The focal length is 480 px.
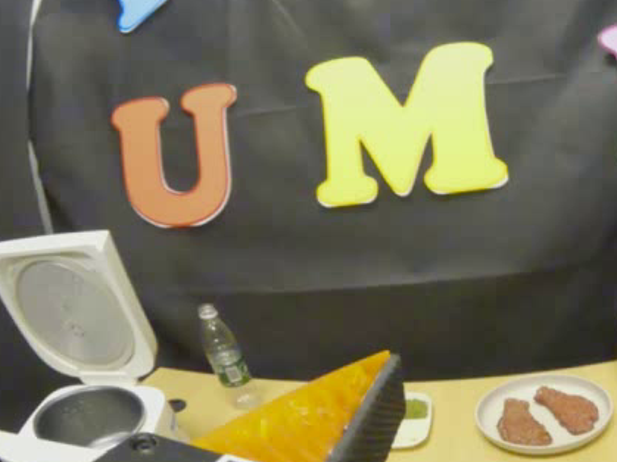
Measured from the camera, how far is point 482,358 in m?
0.861

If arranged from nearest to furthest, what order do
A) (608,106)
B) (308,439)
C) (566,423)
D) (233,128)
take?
(308,439), (566,423), (608,106), (233,128)

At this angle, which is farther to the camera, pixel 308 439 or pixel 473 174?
pixel 473 174

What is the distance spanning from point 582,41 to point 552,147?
244mm

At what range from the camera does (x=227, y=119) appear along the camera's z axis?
3.027 feet

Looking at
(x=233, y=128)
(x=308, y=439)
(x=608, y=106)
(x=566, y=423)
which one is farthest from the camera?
(x=233, y=128)

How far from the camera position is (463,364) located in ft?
2.871

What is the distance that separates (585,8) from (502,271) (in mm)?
600

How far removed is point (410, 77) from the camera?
823 mm

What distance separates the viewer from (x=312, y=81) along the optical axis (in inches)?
34.28

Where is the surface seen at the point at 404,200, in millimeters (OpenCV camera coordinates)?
(175, -62, 858)

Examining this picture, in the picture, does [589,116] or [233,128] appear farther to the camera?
[233,128]

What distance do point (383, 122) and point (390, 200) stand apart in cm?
16.2

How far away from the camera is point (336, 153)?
878 mm

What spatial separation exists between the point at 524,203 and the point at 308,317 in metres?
0.489

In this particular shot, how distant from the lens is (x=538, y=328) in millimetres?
817

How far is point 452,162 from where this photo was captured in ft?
2.693

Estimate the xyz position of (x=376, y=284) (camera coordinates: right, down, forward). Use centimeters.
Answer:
(12.4, 11.4, 89.5)

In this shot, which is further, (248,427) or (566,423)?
(566,423)

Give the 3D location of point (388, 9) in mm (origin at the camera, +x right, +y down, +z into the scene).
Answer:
(121, -471, 812)

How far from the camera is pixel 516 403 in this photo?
0.643 m

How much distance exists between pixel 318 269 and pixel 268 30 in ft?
1.753

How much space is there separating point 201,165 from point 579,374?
32.55 inches
